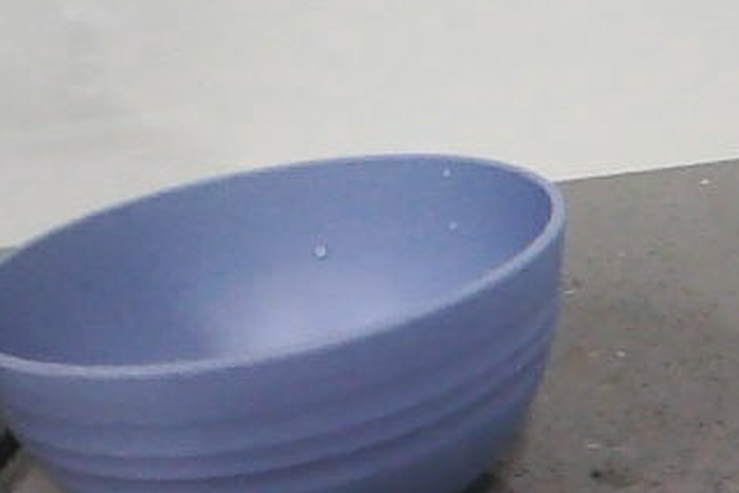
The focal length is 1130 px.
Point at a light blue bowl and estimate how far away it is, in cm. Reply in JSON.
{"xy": [273, 361], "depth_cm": 21.4}
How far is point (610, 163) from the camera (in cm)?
57.7
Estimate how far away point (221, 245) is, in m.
0.33
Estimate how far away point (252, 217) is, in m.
0.34
